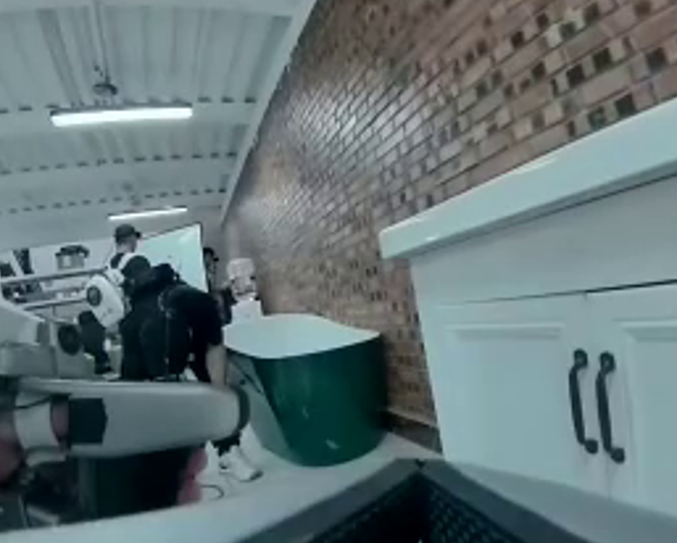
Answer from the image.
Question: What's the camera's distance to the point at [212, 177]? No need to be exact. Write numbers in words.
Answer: five hundred forty-nine centimetres

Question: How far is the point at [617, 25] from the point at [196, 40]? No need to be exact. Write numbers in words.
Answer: three hundred twenty-two centimetres

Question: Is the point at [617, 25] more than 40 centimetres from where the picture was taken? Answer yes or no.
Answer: yes

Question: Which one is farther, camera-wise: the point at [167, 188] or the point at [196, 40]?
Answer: the point at [167, 188]

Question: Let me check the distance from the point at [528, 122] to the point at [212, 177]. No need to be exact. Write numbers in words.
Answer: five hundred seventeen centimetres

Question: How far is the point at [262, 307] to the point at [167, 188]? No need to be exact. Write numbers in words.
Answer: two hundred forty-six centimetres

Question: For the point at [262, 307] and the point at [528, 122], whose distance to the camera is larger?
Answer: the point at [262, 307]

